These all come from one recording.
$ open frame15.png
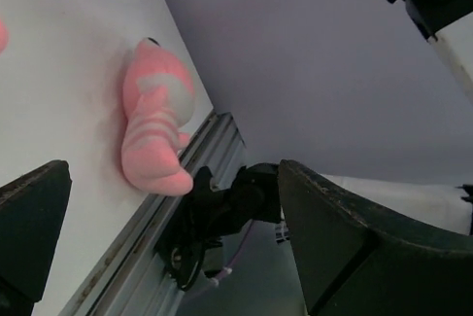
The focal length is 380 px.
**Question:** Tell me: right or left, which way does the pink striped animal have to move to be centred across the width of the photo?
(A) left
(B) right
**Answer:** B

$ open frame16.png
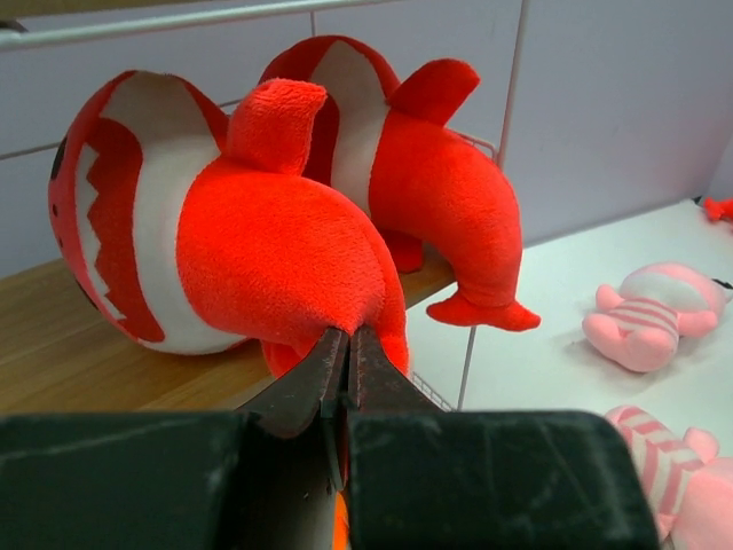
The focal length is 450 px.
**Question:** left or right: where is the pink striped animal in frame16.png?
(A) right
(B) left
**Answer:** A

